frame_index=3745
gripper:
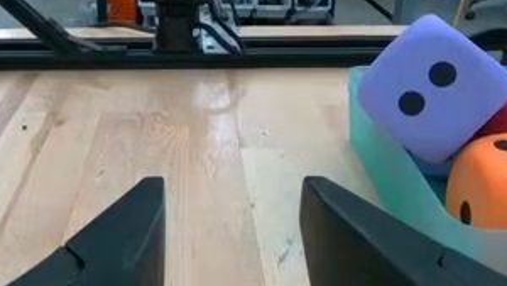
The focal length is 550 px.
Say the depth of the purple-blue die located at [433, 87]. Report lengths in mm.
379
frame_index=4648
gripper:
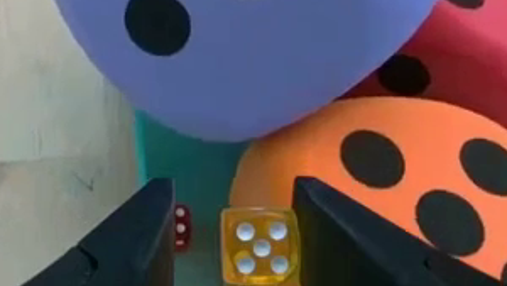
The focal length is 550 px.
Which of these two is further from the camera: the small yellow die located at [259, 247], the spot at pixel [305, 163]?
spot at pixel [305, 163]
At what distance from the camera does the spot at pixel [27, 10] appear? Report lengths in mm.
245
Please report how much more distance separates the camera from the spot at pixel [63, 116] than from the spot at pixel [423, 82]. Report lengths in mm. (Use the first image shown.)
183
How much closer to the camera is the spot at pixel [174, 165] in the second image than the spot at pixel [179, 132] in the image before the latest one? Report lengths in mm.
324
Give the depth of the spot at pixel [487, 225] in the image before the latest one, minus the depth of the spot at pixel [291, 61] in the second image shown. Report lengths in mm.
217
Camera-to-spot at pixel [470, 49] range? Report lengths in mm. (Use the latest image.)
175
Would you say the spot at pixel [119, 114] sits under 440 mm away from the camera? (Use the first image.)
no
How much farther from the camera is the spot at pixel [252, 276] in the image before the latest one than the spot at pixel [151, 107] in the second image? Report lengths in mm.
229
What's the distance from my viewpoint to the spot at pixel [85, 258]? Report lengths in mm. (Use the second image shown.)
71
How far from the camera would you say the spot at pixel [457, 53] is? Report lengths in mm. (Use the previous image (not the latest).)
375
